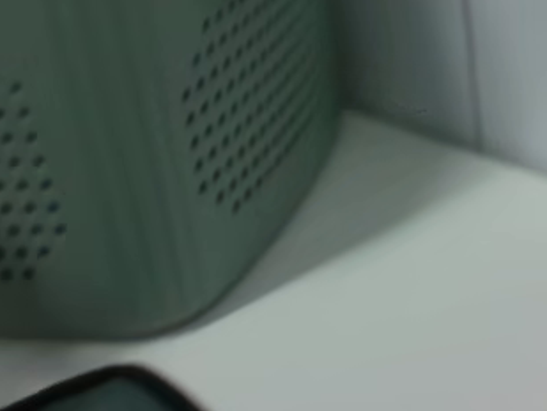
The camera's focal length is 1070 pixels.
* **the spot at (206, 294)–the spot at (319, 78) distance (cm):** 15
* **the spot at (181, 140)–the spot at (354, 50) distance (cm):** 20
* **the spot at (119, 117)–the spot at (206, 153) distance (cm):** 5
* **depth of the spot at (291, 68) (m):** 0.51
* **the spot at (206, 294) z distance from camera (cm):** 46
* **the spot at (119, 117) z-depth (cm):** 40
